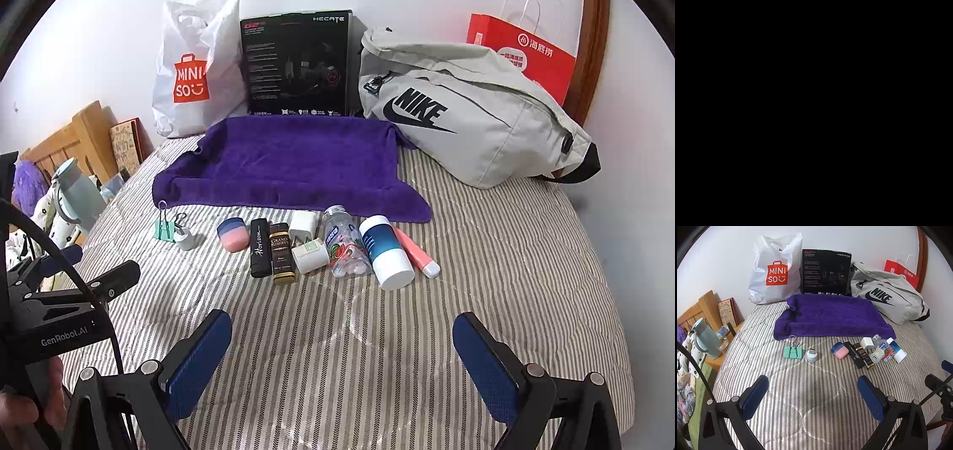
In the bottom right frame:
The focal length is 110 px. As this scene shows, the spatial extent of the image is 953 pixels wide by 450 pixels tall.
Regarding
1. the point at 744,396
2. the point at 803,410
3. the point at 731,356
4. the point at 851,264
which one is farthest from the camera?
the point at 851,264

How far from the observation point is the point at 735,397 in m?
0.061

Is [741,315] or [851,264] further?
[741,315]

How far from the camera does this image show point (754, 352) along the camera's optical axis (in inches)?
9.98

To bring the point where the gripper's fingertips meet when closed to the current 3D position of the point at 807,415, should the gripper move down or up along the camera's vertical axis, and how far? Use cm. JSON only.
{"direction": "down", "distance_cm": 9.2}

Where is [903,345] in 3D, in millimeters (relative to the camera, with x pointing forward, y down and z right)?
(278, -1, 321)

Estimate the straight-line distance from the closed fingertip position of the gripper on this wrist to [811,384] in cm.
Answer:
8.5

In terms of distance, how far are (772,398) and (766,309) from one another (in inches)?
13.95

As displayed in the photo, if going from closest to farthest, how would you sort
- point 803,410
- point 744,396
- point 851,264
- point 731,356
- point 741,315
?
point 744,396, point 803,410, point 731,356, point 851,264, point 741,315

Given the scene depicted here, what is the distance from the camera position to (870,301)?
0.389 meters

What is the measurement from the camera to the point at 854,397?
0.598 feet

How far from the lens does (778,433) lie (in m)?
0.133

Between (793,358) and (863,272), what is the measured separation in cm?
43.1

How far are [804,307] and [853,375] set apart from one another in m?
0.302

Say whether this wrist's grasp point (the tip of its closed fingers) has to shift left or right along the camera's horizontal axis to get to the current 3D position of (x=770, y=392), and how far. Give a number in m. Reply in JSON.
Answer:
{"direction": "left", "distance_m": 0.087}

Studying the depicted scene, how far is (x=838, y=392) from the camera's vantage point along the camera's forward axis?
0.191 meters

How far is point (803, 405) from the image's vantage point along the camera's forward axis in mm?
174

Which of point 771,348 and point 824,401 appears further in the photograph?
point 771,348

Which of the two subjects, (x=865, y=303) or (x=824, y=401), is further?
(x=865, y=303)

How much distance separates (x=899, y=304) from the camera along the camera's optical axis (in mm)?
300

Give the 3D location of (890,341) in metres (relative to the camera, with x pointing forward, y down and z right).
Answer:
(0.245, -0.012, 0.221)

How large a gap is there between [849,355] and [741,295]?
711mm

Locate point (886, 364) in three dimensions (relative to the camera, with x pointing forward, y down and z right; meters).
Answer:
(0.232, 0.051, 0.196)

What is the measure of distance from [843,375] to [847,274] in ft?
1.401

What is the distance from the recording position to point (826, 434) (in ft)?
0.449

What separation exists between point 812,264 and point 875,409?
0.489 metres

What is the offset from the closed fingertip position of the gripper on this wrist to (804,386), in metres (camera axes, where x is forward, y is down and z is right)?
(0.069, 0.047, -0.017)
